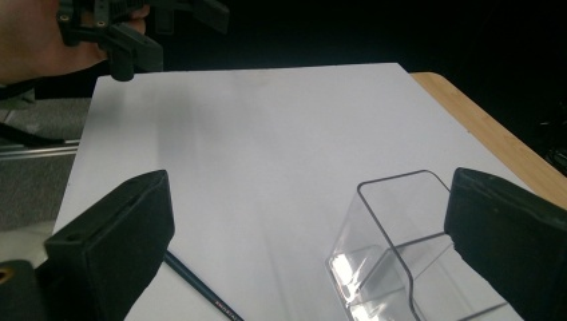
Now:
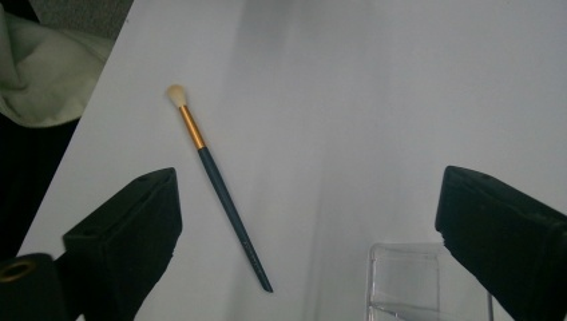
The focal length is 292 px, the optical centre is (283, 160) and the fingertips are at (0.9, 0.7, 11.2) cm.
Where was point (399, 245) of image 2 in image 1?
[347, 250]
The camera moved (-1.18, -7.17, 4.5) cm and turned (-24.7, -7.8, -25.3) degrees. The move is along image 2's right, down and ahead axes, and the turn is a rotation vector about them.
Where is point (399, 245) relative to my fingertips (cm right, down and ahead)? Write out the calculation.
Same point in image 1: (347, 250)
Lens distortion: small
With the camera's turn undone = (347, 250) rotated by (24.7, 7.8, 25.3) degrees = (368, 153)
Disparity in y = 153 - 245 = -92 px
Pixels from centre = 153 - 160 = -7 px
Depth = (focal length × move down - pixels from centre × move ahead) / disparity = (292 × (-7.17) - (-7) × 4.5) / (-92) = (-2093.64 - (-31.5)) / (-92) = -2062.14 / (-92) = 22.4 cm
Right of the camera = (x - centre x) × depth / focal length = (399 - 283) × 22.4 / 292 = 8.9 cm
Down from the camera = (y - centre y) × depth / focal length = (245 - 160) × 22.4 / 292 = 6.5 cm
From the fingertips = (right, down, depth) - fingertips = (8.9, 6.5, 22.4) - (0.9, 0.7, 11.2) = (8.0, 5.8, 11.2) cm
Between the fingers? no
